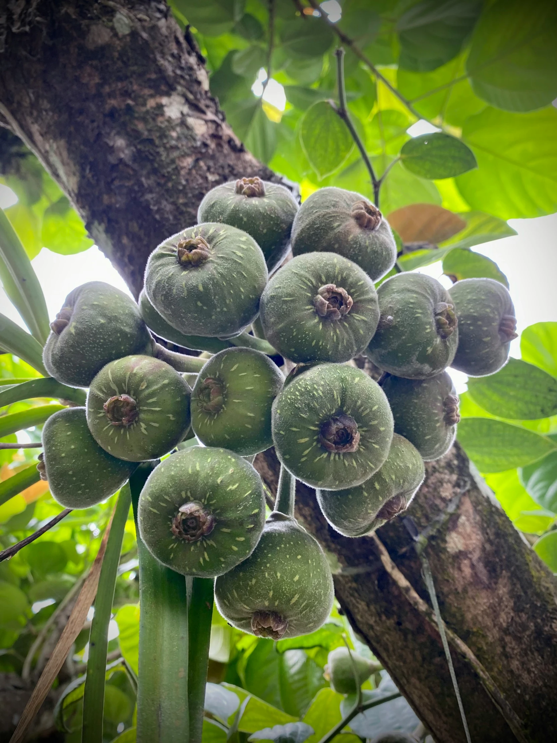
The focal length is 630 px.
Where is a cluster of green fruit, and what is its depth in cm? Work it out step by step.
Position in the image: (258, 397)
Endpoints: (65, 504), (492, 281)
Size in pixels = sqrt((492 - 65)^2 + (504 - 281)^2) = 482 px
Real size: about 19.6 cm
Depth = focal length * real size / size in pixels = 630 * 19.6 / 482 = 25.6 cm
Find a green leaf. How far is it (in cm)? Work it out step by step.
Position in the image: (437, 156)
Endpoints: (400, 153), (475, 159)
Size in pixels = sqrt((475 - 400)^2 + (159 - 153)^2) = 75 px
Real size: about 4.7 cm
Depth = focal length * real size / size in pixels = 630 * 4.7 / 75 = 39.5 cm
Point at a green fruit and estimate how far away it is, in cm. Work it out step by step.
Position in the image: (201, 510)
Endpoints: (169, 567), (235, 454)
Size in pixels = sqrt((235 - 169)^2 + (567 - 454)^2) = 131 px
Real size: about 4.8 cm
Depth = focal length * real size / size in pixels = 630 * 4.8 / 131 = 23.1 cm
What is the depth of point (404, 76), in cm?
45.5
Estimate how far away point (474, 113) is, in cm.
43.7
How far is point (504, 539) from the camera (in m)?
0.32
